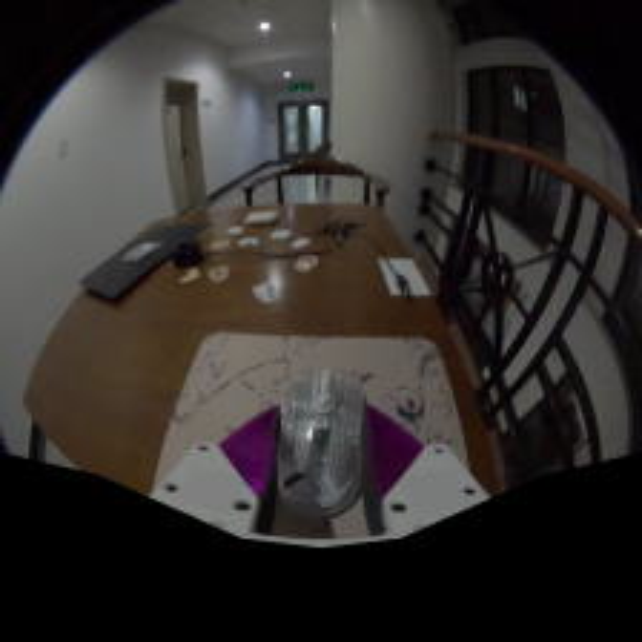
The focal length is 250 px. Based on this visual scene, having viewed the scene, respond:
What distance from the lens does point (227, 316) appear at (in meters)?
0.299

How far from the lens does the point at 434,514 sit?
63mm

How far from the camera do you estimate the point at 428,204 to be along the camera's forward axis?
1316 mm

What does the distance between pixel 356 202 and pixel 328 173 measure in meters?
0.548

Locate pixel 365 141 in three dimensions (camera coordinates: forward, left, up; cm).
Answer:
(120.8, -26.3, 107.0)

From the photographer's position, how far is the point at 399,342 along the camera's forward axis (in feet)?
0.878

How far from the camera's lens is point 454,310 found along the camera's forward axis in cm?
112.5

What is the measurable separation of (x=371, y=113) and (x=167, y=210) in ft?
8.233

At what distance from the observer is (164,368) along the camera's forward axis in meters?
0.236

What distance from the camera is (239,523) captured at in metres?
0.062

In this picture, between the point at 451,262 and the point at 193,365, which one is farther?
the point at 451,262

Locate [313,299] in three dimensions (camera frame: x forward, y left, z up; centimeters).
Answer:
(32.4, 1.0, 2.7)

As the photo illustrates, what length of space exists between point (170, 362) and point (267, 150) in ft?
23.395

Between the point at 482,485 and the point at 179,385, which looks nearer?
the point at 482,485

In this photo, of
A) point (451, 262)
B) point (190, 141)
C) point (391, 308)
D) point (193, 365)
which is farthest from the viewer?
point (190, 141)

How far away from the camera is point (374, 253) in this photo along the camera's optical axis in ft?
1.382

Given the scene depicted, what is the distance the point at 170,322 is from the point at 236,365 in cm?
13.1

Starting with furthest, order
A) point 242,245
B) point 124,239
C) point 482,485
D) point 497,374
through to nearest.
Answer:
1. point 124,239
2. point 497,374
3. point 242,245
4. point 482,485

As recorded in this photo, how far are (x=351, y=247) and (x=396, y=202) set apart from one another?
1.164 m

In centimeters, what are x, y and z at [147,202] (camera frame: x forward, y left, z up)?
(195.2, 185.4, 125.9)

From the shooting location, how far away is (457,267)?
100.9 centimetres

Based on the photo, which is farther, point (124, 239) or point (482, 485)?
point (124, 239)

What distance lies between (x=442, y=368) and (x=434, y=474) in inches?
6.69
